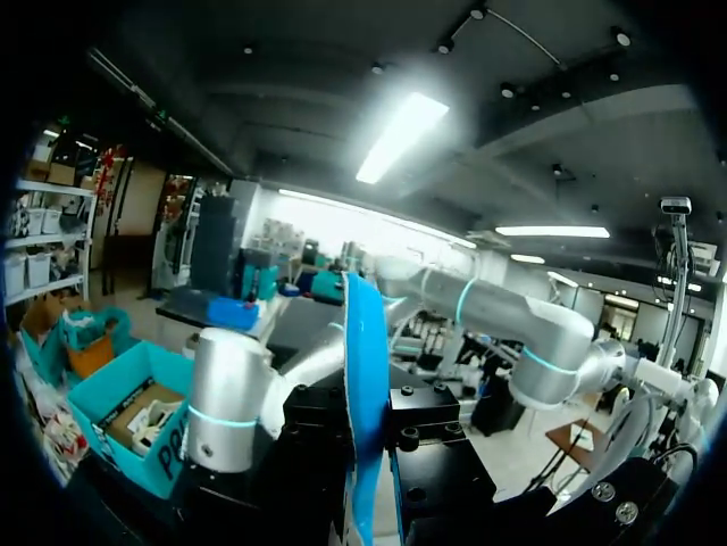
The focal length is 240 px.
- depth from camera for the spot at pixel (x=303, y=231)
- 493 centimeters
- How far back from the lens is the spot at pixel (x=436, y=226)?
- 519 centimeters
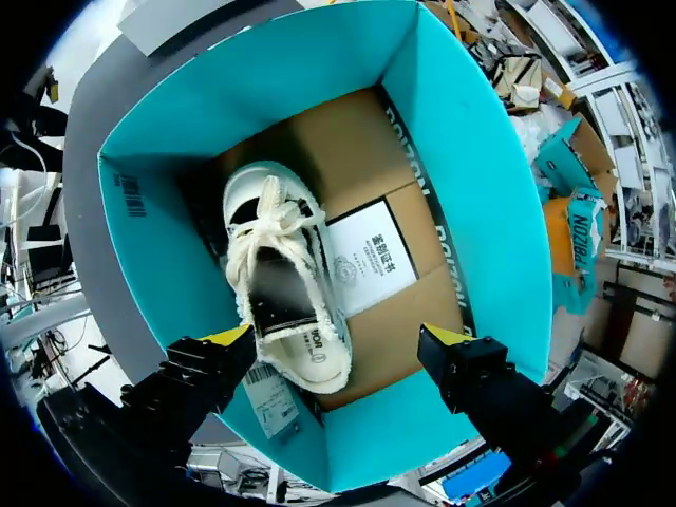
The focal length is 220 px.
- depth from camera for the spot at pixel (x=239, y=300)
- 16 centimeters
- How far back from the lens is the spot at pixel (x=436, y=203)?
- 23 centimeters
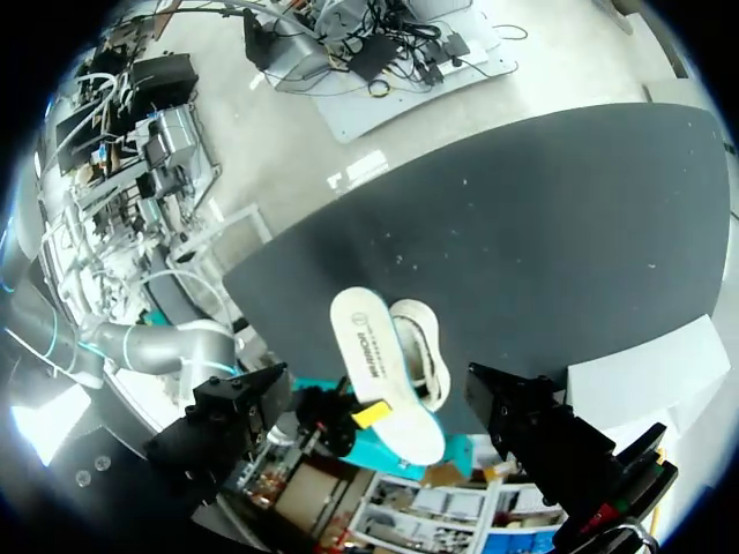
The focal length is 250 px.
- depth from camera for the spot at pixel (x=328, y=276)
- 42 centimeters
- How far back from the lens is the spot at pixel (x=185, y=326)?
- 31 centimeters
